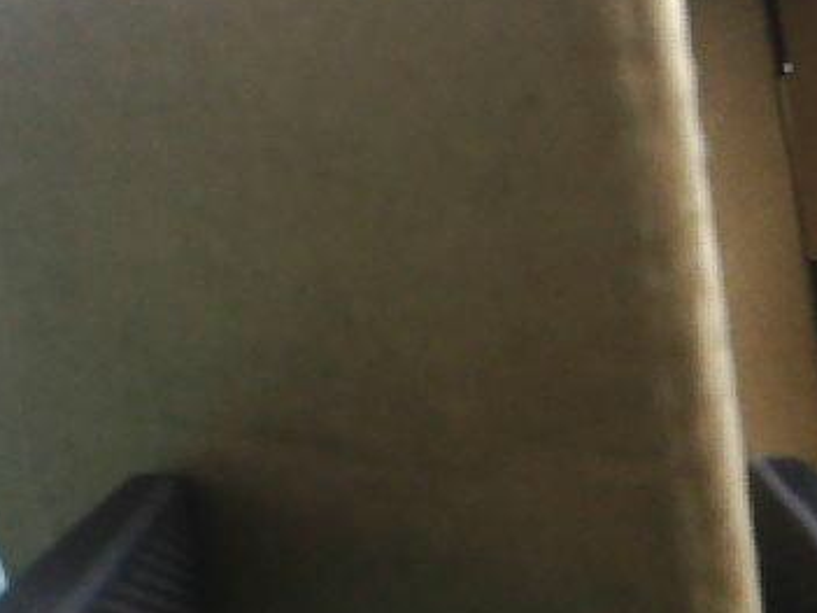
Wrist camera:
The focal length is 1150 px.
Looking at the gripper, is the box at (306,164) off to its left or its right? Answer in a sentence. To reach the box at (306,164), the hand has to go left.
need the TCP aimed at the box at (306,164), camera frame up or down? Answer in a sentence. In the wrist camera image, pointing straight at the box at (306,164) requires the gripper to move up.
